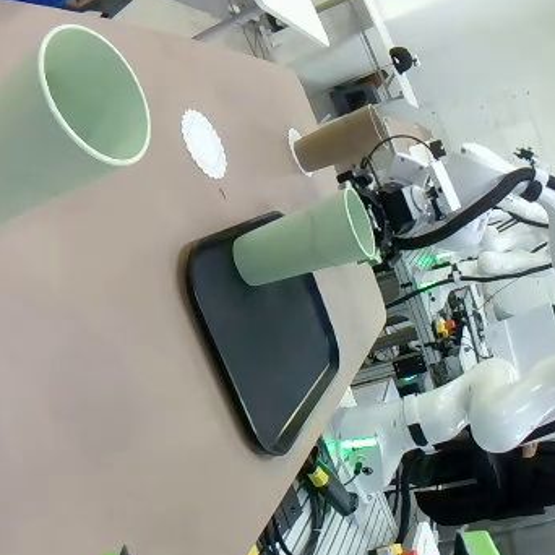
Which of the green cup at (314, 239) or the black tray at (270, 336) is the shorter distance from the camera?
The green cup
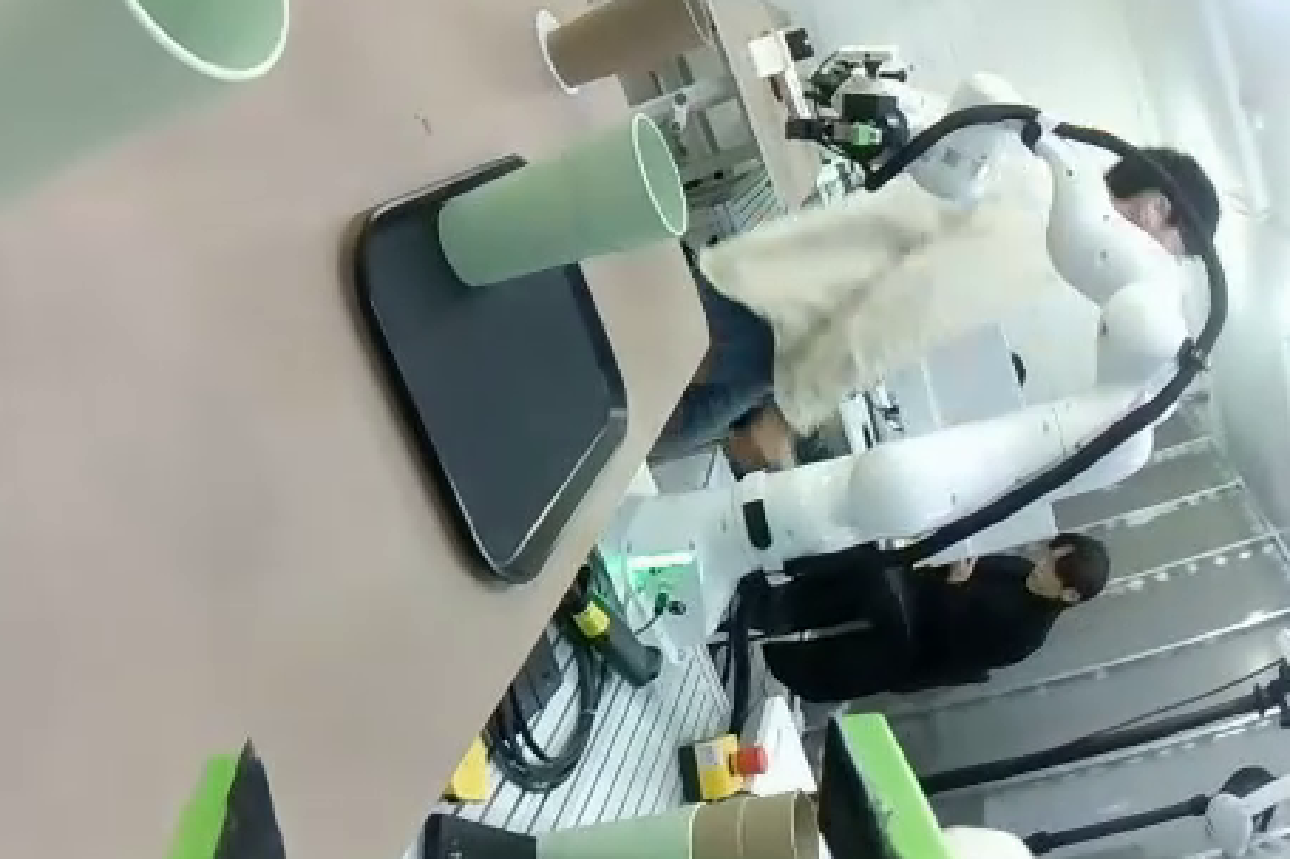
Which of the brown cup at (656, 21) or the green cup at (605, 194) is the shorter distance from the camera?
The green cup
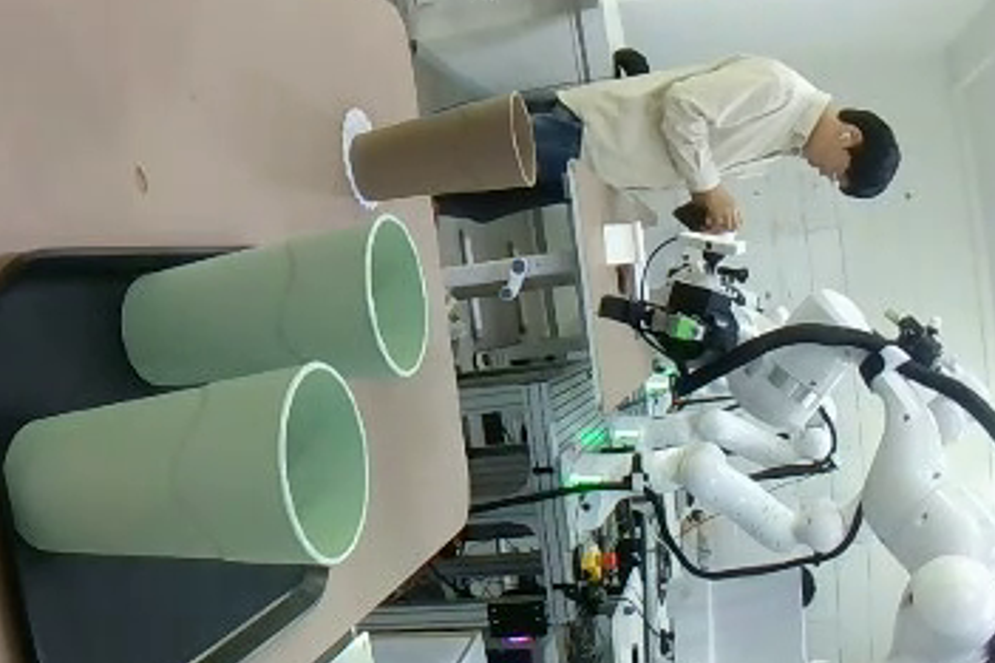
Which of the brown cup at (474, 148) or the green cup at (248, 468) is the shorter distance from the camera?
The green cup
